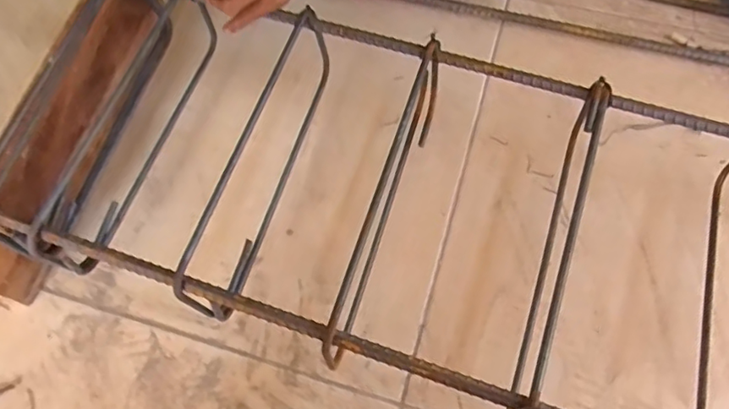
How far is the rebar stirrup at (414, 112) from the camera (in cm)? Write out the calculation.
Edge pixels: (439, 49), (326, 365)
Physical size ≈ 30.2 cm
Size in pixels = √((439 - 326)² + (365 - 49)²) = 336 px
Focal length ≈ 540 px
Distance from the camera = focal length × physical size / size in pixels = 540 × 30.2 / 336 = 48.5 cm
